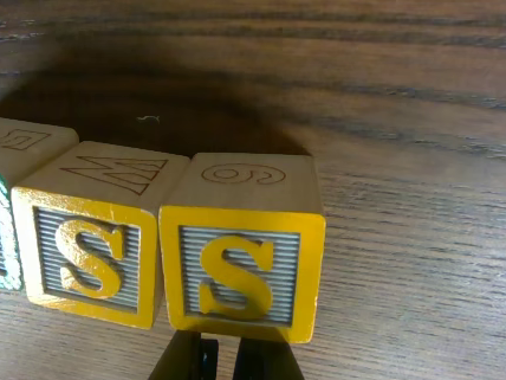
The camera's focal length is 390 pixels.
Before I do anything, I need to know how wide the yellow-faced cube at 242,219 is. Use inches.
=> 1.2 inches
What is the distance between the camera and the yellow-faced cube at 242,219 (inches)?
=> 2.7 inches
